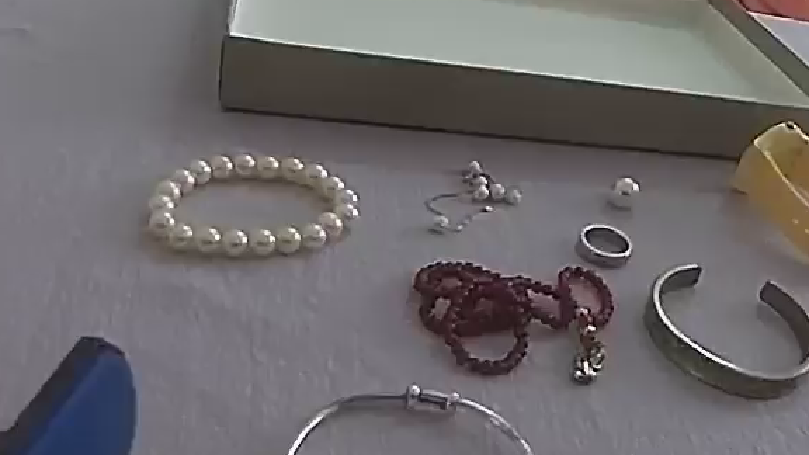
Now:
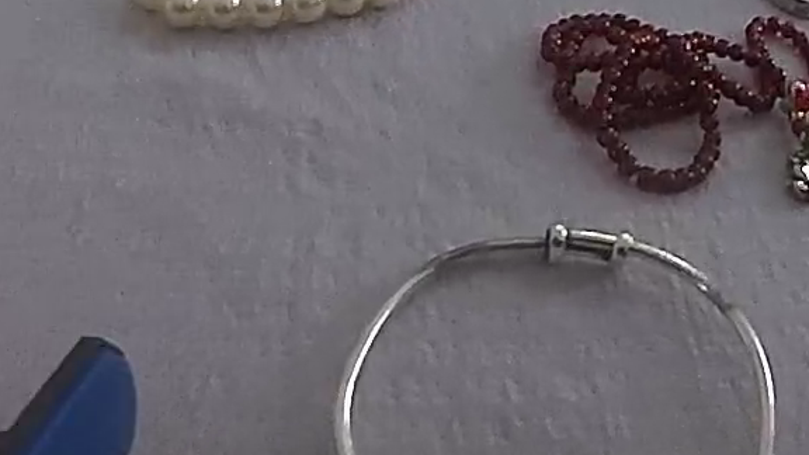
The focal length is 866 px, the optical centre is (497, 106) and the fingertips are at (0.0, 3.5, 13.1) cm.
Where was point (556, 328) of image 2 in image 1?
[409, 446]
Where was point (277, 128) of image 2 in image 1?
[240, 321]
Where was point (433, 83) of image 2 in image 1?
[339, 301]
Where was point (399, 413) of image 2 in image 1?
out of view
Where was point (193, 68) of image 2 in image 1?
[185, 278]
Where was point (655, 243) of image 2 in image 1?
[476, 401]
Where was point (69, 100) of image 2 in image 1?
[101, 290]
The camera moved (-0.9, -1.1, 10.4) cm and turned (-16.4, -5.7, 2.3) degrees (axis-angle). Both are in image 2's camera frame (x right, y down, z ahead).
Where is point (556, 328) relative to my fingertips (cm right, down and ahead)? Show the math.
In image 1: (409, 446)
Lens distortion: too large to triangulate
Depth: about 14.5 cm
Right of the camera = (x - centre x) * depth / focal length = (556 - 497) * 14.5 / 866 = 1.0 cm
Down from the camera = (y - centre y) * depth / focal length = (328 - 106) * 14.5 / 866 = 3.7 cm
Offset = (right, down, depth) - fingertips = (1.0, 3.7, 14.5) - (0.0, 3.5, 13.1) = (1.0, 0.2, 1.4) cm
Between the fingers? maybe
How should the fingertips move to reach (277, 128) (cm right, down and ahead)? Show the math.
In image 1: (240, 321)
Lens distortion: too large to triangulate
Depth: about 16.9 cm
Right of the camera = (x - centre x) * depth / focal length = (277 - 497) * 16.9 / 866 = -4.3 cm
Down from the camera = (y - centre y) * depth / focal length = (128 - 106) * 16.9 / 866 = 0.4 cm
Offset = (right, down, depth) - fingertips = (-4.3, 0.4, 16.9) - (0.0, 3.5, 13.1) = (-4.3, -3.1, 3.8) cm
Between the fingers? no
